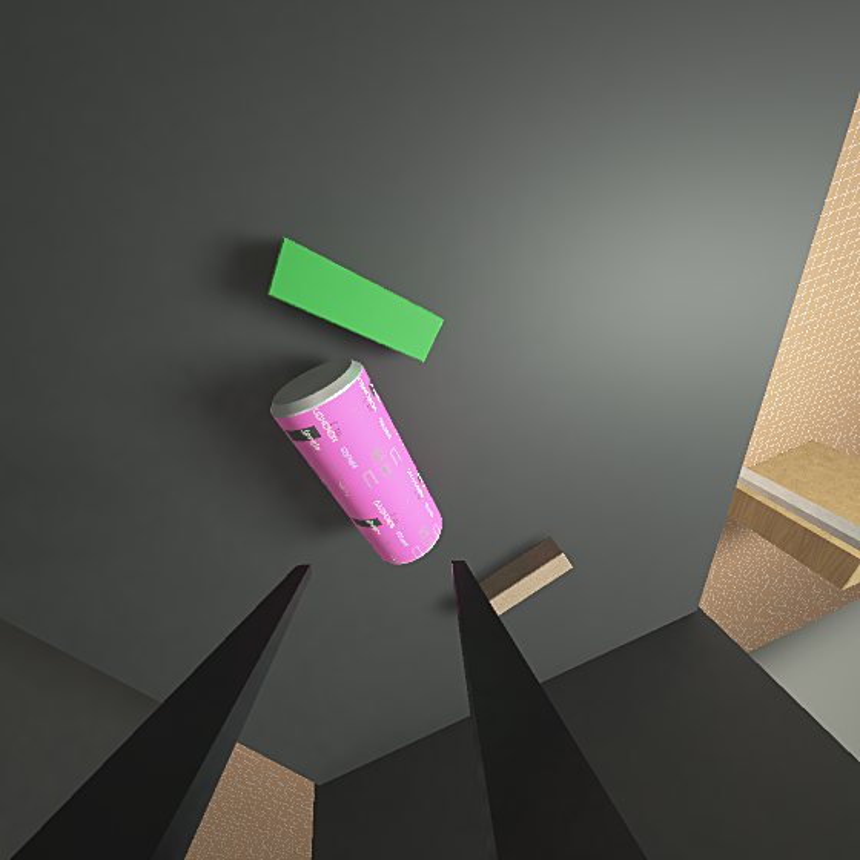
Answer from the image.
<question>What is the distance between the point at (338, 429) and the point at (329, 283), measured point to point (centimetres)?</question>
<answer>7.0</answer>
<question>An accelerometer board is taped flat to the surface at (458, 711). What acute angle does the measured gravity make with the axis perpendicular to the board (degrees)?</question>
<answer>0</answer>
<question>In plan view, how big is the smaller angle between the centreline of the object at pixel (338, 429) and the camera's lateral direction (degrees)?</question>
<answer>69</answer>
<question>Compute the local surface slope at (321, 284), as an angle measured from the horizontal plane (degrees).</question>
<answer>0</answer>
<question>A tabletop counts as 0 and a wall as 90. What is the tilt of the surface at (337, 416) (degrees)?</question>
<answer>14</answer>
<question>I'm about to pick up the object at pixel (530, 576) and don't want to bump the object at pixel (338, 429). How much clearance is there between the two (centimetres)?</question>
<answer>13.3</answer>
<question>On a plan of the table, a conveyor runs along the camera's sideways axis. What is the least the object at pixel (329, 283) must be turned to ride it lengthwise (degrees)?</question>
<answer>27</answer>
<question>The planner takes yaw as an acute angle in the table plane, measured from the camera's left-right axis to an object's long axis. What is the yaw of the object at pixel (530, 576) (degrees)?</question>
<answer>33</answer>
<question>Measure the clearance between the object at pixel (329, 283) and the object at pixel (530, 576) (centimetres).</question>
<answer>23.8</answer>
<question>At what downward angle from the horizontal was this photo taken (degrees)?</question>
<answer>58</answer>
